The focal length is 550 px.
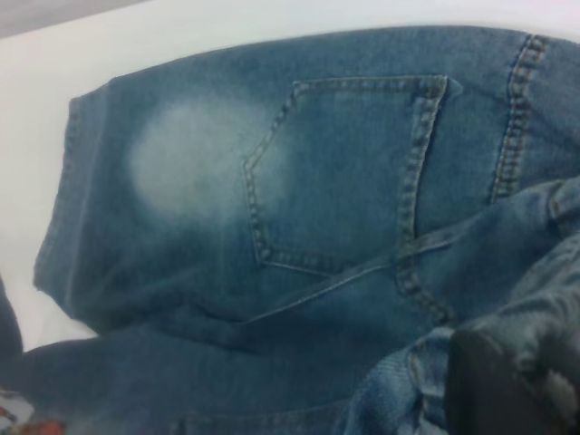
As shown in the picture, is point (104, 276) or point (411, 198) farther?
point (104, 276)

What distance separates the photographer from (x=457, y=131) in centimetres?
30.7

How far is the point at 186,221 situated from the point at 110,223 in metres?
0.08

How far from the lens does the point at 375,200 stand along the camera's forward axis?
1.064ft

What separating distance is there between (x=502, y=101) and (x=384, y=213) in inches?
3.39

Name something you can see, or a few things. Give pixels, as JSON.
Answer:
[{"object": "back pocket", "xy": [343, 173]}]

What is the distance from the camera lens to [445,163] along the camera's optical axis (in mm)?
307

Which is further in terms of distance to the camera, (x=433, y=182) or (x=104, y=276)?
(x=104, y=276)

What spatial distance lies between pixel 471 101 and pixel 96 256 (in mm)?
301

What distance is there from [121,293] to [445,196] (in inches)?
9.86

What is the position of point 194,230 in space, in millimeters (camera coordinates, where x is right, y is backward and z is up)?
(-65, -390, -5)

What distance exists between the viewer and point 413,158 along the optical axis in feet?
1.04

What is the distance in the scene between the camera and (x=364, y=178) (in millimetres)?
331

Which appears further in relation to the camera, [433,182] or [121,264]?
[121,264]

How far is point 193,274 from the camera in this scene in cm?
38.7

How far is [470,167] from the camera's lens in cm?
29.9

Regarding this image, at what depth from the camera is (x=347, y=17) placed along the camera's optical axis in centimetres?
38.0

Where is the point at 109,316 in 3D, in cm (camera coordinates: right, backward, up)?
(-13.6, -42.5, -7.2)
